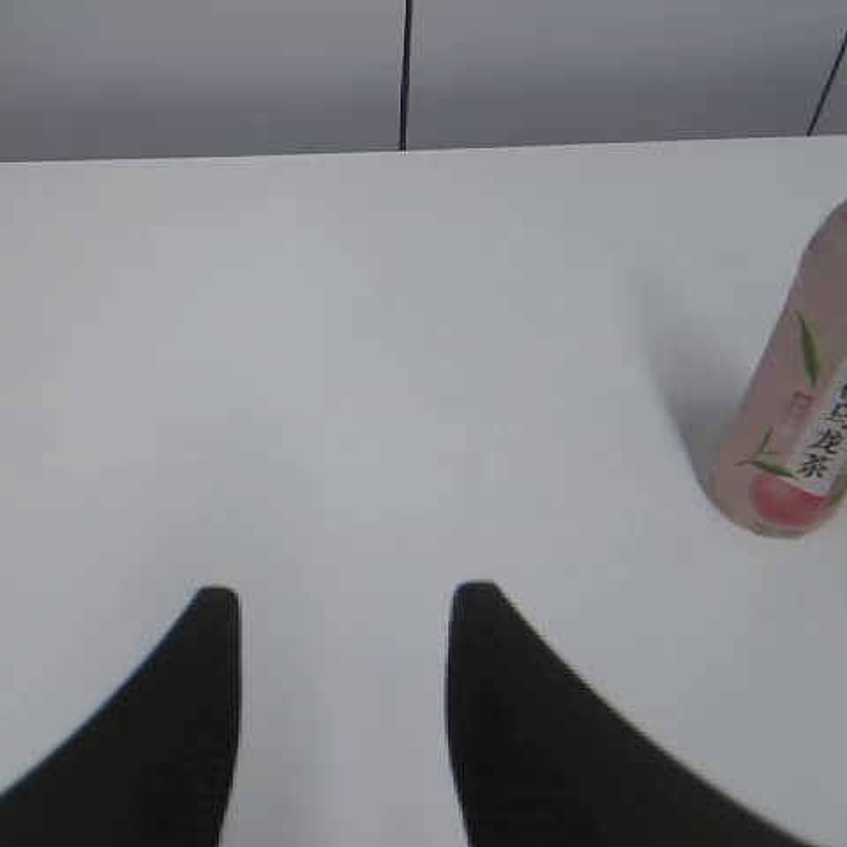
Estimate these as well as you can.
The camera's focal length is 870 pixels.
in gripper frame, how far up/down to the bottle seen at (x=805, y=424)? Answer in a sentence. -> The TCP, moving up or down in the tool frame to center on the bottle seen at (x=805, y=424), needs to go 7.7 cm down.
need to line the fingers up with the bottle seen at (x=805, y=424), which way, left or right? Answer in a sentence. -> Relative to my fingers, the bottle seen at (x=805, y=424) is on my right.
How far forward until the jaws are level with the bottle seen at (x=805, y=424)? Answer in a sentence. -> For the fingertips to be even with the bottle seen at (x=805, y=424), the arm must advance 26.4 cm.
